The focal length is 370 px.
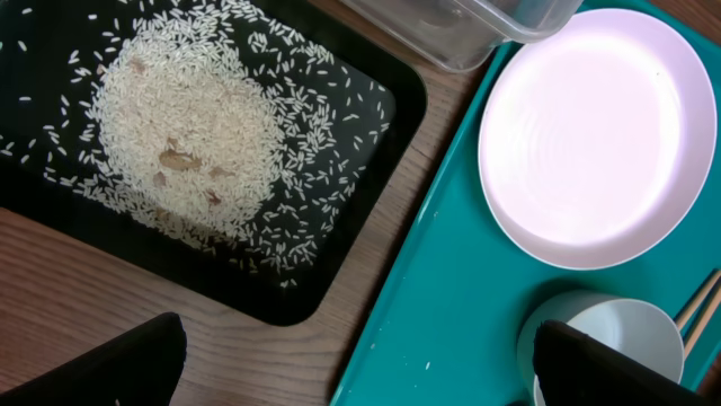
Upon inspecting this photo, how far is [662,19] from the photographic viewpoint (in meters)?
0.267

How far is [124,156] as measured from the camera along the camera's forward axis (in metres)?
0.245

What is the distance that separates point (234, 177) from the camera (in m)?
0.256

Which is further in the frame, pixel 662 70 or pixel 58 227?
pixel 662 70

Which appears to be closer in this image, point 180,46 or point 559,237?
point 180,46

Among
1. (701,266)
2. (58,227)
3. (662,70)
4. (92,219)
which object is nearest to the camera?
(58,227)

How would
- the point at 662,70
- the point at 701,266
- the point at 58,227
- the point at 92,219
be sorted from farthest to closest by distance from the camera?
the point at 701,266
the point at 662,70
the point at 92,219
the point at 58,227

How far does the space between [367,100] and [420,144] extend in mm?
51

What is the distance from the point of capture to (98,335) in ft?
0.874

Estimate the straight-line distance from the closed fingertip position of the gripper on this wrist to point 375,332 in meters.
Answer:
0.206

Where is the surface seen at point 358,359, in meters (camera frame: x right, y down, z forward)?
(-0.002, 0.123, 0.289)

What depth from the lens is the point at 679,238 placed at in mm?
310

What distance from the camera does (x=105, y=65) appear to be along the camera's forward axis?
0.234m

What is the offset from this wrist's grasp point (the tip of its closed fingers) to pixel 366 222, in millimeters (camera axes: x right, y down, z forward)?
(5, -20, 183)

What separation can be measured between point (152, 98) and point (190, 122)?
0.028 metres

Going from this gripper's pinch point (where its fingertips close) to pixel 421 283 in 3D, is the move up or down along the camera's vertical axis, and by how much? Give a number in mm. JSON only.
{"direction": "down", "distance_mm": 29}

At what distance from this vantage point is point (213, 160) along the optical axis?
0.252 meters

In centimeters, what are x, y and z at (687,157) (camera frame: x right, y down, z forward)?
(25.3, -3.6, 28.0)

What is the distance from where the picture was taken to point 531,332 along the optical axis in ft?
0.964

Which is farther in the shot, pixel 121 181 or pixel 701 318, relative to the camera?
pixel 701 318

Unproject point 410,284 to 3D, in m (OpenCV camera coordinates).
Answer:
(0.039, 0.063, 0.287)

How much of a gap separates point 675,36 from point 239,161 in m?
0.318

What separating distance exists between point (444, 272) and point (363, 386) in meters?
0.114

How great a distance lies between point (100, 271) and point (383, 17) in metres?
0.267

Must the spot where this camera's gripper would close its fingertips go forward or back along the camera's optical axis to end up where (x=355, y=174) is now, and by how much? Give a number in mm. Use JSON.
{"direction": "forward", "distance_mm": 172}

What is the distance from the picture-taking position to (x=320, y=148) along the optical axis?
261 mm

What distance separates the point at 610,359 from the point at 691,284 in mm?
350
